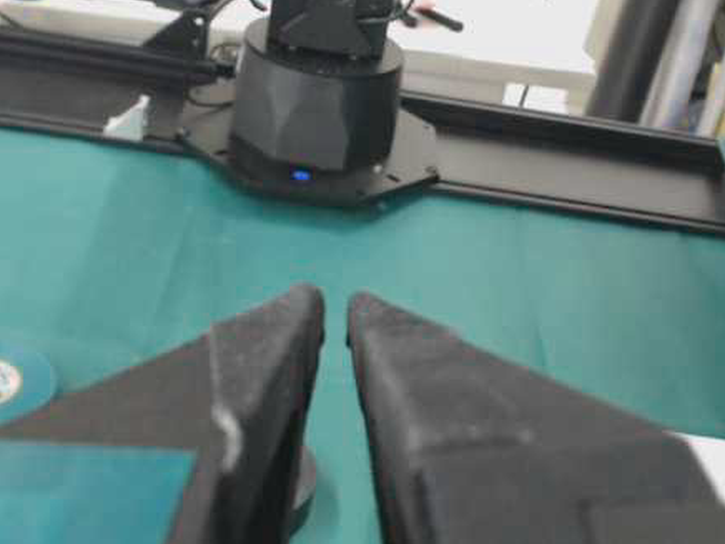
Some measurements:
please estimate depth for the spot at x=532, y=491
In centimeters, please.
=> Roughly 8.3 cm.
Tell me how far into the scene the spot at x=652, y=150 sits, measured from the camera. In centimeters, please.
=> 100.2 cm.
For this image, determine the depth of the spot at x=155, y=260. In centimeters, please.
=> It's about 69.9 cm away.
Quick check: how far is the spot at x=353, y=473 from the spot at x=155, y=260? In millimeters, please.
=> roughly 223 mm
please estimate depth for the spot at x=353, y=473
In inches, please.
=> Its depth is about 21.8 in.
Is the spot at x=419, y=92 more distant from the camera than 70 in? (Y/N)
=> N
